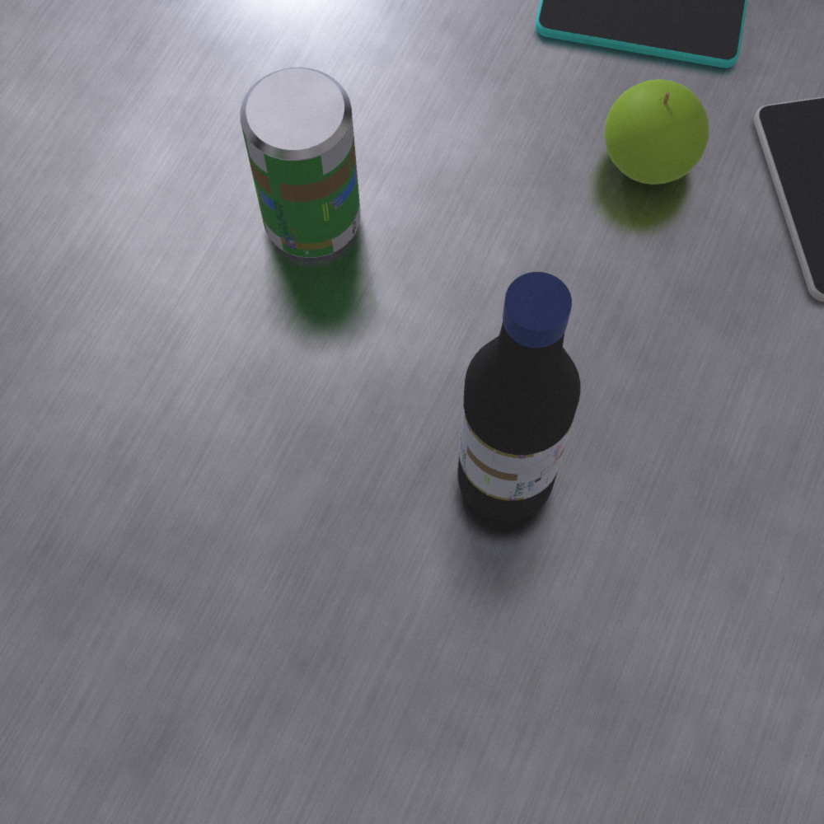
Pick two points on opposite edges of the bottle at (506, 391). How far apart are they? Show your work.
Real size ≈ 5.8 cm
Endpoints: (465, 380), (575, 411)
Size in the image = sqrt((575 - 465)^2 + (411 - 380)^2) = 114 px
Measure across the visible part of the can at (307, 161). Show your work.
Real size ≈ 6.4 cm
Endpoints: (252, 173), (355, 151)
Size in the image = sqrt((355 - 252)^2 + (173 - 151)^2) = 105 px
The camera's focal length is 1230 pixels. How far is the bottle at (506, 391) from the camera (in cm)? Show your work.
Depth = focal length * real size / size in the image = 1230 * 5.8 / 114 = 62.6 cm
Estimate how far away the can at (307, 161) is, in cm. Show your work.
Depth = focal length * real size / size in the image = 1230 * 6.4 / 105 = 75.0 cm
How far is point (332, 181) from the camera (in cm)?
74.6
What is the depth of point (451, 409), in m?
0.780
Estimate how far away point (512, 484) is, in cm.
68.9
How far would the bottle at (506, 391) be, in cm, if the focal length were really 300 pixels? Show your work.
Depth = focal length * real size / size in the image = 300 * 5.8 / 114 = 15.3 cm
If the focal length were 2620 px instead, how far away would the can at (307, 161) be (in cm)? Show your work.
Depth = focal length * real size / size in the image = 2620 * 6.4 / 105 = 159.7 cm
